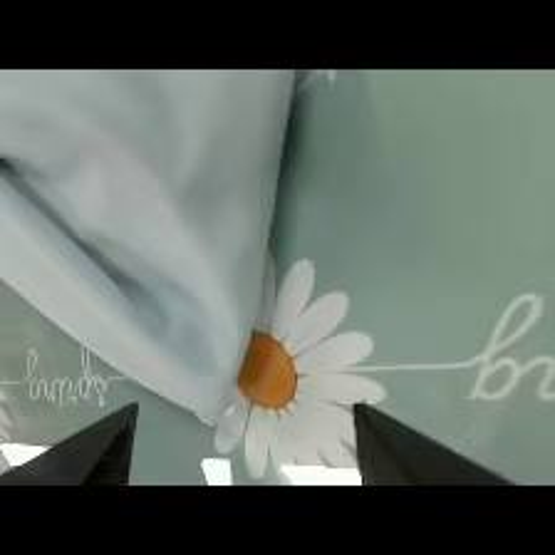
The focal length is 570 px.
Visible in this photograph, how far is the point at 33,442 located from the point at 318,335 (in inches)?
12.40

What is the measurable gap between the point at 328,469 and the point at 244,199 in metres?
0.136

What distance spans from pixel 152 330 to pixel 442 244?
13.8 cm

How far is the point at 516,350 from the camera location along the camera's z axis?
0.673 feet

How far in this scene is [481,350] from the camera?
0.699 feet

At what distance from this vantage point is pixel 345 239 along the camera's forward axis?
23.6 centimetres

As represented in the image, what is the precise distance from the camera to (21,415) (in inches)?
18.52

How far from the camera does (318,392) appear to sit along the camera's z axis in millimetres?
267

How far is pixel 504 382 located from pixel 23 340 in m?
0.339

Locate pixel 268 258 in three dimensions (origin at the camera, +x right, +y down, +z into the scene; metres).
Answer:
(0.013, -0.023, 0.262)

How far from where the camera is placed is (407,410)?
240 millimetres

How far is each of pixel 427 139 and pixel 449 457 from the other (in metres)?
0.116

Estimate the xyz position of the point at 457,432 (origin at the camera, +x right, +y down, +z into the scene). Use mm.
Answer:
(87, 50, 229)

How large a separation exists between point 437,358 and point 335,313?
1.84 inches

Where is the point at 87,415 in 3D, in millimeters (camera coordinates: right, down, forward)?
(-109, 76, 405)

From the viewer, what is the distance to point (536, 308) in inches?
7.78

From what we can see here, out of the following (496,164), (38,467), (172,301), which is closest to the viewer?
(38,467)

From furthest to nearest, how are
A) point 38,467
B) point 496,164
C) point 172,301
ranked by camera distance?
1. point 172,301
2. point 496,164
3. point 38,467

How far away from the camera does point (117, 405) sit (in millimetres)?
376

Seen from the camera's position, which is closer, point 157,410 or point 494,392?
point 494,392

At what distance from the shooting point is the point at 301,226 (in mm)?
247

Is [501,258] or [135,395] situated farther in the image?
[135,395]
